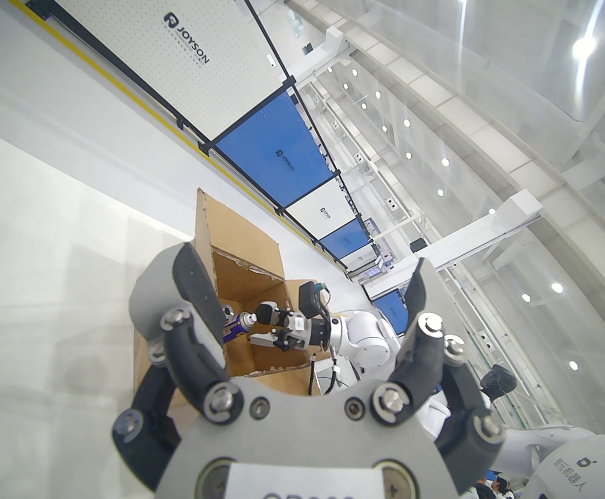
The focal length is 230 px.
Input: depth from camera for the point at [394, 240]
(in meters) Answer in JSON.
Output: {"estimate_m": 6.669}
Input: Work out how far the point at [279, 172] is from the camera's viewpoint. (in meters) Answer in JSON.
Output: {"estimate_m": 2.939}
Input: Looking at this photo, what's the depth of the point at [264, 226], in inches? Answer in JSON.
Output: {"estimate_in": 112.2}
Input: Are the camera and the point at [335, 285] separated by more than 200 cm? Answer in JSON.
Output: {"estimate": true}
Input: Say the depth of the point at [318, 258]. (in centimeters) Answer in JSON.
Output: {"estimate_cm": 441.3}
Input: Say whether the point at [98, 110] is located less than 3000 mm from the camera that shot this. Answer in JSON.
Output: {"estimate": true}
